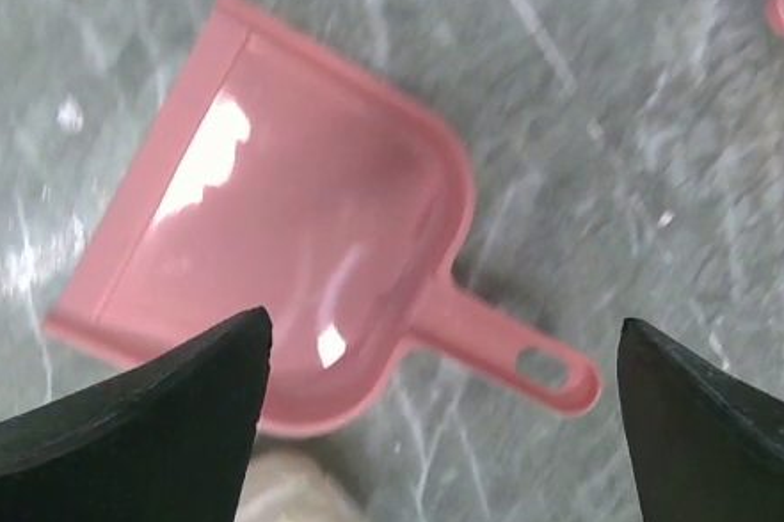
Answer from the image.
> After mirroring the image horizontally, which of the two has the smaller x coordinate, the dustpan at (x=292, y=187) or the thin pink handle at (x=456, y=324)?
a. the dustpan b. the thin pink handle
b.
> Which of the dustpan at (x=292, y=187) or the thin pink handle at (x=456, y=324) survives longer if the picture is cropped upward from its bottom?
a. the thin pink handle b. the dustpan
b.
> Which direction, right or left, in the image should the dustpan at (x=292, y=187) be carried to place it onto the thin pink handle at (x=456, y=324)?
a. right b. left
a.
